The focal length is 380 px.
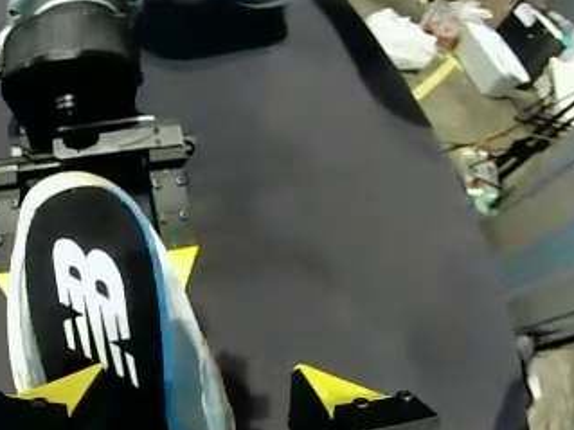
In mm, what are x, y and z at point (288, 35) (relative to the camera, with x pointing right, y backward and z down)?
(10, -392, -199)

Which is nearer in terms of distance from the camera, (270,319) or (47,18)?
(47,18)

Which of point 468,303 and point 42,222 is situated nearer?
point 42,222

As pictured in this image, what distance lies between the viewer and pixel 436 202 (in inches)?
13.87

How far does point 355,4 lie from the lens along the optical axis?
1.91 metres

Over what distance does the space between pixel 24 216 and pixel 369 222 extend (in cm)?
25.8

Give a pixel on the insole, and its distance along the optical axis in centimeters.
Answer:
[90, 306], 12.9 centimeters

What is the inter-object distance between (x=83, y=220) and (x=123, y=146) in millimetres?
78

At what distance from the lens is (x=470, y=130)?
1.76m

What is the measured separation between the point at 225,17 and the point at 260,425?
1.280ft

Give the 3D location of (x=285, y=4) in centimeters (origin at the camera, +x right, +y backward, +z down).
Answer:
(0.9, -41.9, -25.8)

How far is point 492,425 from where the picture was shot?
0.904 ft

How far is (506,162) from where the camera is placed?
1.10 metres

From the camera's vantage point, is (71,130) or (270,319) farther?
(270,319)

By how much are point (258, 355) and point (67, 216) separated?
0.16 meters

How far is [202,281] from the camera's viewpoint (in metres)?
0.25

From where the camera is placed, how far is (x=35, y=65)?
0.12 m

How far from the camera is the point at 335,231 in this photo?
30.0 cm
